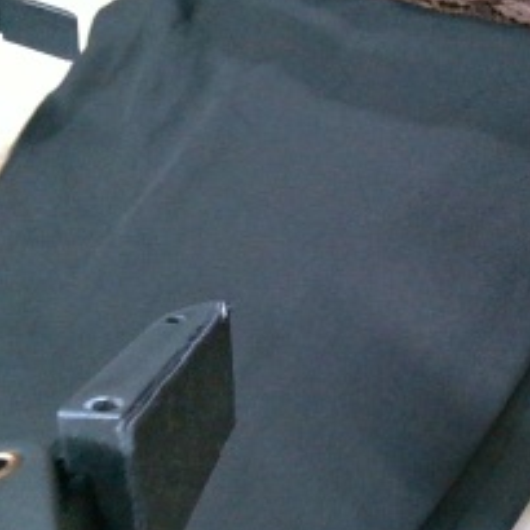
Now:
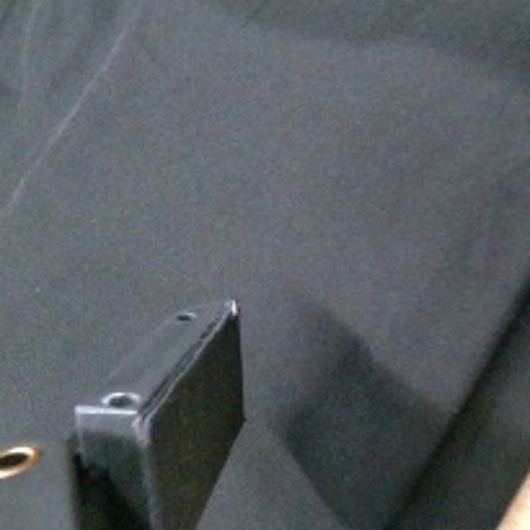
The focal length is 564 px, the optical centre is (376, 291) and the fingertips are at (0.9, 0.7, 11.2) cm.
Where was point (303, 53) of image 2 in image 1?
[376, 128]
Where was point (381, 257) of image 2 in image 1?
[442, 289]
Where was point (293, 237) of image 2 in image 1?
[367, 272]
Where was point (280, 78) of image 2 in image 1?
[356, 146]
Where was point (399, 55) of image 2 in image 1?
[458, 136]
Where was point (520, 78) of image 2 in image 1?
out of view
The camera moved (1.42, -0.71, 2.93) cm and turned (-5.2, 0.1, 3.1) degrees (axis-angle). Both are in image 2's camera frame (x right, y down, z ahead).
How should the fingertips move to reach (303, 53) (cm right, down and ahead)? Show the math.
In image 1: (376, 128)
Lens distortion: small
Corrected for the turn = (376, 128) rotated by (5.2, -0.1, -3.1) degrees = (364, 71)
Shift in x = 364 - 303 = 61 px
Pixels from centre = 364 - 376 = -12 px
Depth = (focal length × move right - pixels from centre × move ahead) / shift = (564 × 1.42 - (-12) × 2.93) / 61 = (800.88 - (-35.16)) / 61 = 836.04 / 61 = 13.7 cm
Right of the camera = (x - centre x) × depth / focal length = (303 - 376) × 13.7 / 564 = -1.8 cm
Down from the camera = (y - centre y) × depth / focal length = (53 - 291) × 13.7 / 564 = -5.8 cm
From the fingertips = (right, down, depth) - fingertips = (-1.8, -5.8, 13.7) - (0.9, 0.7, 11.2) = (-2.7, -6.5, 2.5) cm
Between the fingers? no
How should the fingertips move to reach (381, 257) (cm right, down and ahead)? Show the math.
In image 1: (442, 289)
Lens distortion: small
Corrected for the turn = (442, 289) rotated by (5.2, -0.1, -3.1) degrees = (440, 234)
Shift in x = 440 - 381 = 59 px
Pixels from centre = 440 - 376 = 64 px
Depth = (focal length × move right - pixels from centre × move ahead) / shift = (564 × 1.42 - 64 × 2.93) / 59 = (800.88 - 187.52) / 59 = 613.36 / 59 = 10.4 cm
Right of the camera = (x - centre x) × depth / focal length = (381 - 376) × 10.4 / 564 = 0.1 cm
Down from the camera = (y - centre y) × depth / focal length = (257 - 291) × 10.4 / 564 = -0.6 cm
From the fingertips = (right, down, depth) - fingertips = (0.1, -0.6, 10.4) - (0.9, 0.7, 11.2) = (-0.8, -1.3, -0.8) cm
Between the fingers? maybe
